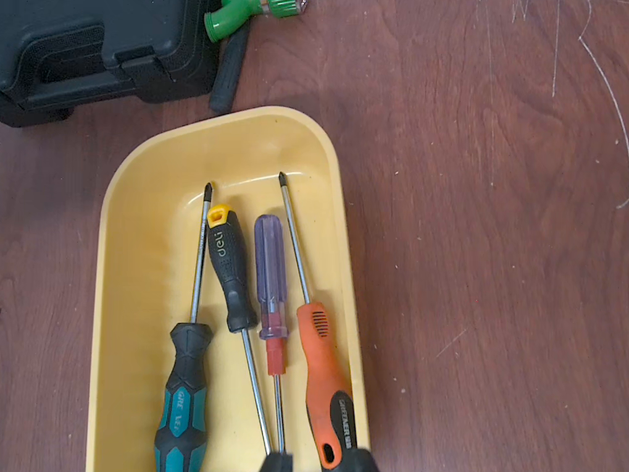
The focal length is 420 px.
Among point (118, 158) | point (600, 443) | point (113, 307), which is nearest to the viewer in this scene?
point (600, 443)

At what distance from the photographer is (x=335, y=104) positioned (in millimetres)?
332

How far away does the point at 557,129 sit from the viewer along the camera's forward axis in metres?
0.282

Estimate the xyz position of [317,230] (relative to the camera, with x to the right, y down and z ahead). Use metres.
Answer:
(0.002, -0.004, 0.303)

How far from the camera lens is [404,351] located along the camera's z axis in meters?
0.269

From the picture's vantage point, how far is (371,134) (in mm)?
317

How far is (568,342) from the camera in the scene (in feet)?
0.814

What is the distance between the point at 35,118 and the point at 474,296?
16.54 inches

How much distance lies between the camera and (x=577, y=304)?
252mm

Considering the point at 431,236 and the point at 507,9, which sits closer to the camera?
the point at 431,236

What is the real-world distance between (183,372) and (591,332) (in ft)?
0.850

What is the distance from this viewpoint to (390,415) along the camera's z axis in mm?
262

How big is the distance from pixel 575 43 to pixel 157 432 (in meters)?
0.382

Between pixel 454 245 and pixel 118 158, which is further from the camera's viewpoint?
pixel 118 158

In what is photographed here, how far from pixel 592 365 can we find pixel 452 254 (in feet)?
0.329

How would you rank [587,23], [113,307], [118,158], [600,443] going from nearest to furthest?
[600,443] → [113,307] → [587,23] → [118,158]

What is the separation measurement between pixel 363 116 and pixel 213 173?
123 millimetres

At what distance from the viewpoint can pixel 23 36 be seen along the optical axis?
36.4 cm

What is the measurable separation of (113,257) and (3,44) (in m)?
0.235

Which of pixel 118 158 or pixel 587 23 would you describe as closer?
pixel 587 23

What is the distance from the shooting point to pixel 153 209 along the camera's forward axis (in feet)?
1.037

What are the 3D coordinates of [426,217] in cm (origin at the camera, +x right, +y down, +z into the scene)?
(7.8, -1.2, 28.9)

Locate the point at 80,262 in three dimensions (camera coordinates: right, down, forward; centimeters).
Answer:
(-20.1, 2.2, 36.1)
